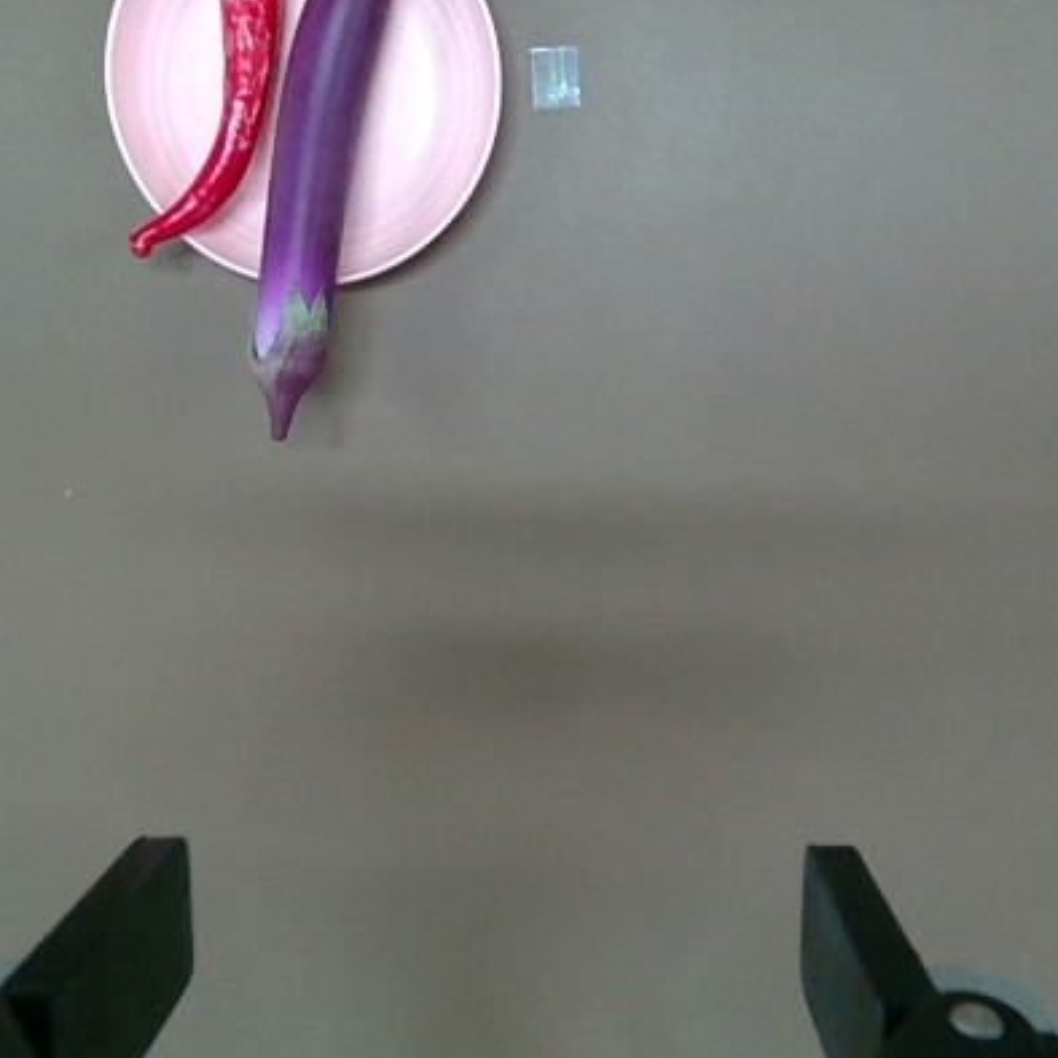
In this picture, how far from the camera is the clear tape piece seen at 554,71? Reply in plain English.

Looks like 0.526 m.

